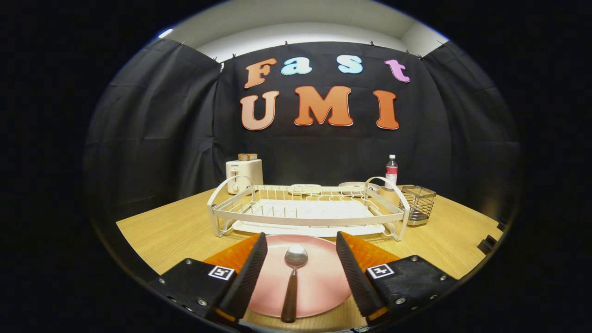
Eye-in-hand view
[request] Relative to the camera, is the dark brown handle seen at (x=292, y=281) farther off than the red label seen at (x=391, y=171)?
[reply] no
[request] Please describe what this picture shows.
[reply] A fisheye view shows a gripper over a pink plate holding a spoon, with a white dish rack, a toaster-like appliance, a bottle and a wire basket on a table before a black curtain bearing colourful letters.
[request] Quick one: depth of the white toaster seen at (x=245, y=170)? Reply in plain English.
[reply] Looking through the camera, the white toaster seen at (x=245, y=170) is about 0.600 m away.
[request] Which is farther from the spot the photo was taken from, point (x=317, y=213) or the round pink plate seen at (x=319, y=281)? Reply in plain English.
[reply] Comparing how far point (x=317, y=213) and the round pink plate seen at (x=319, y=281) are from the camera, the farther is point (x=317, y=213).
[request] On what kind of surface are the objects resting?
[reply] A light wood-coloured tabletop.
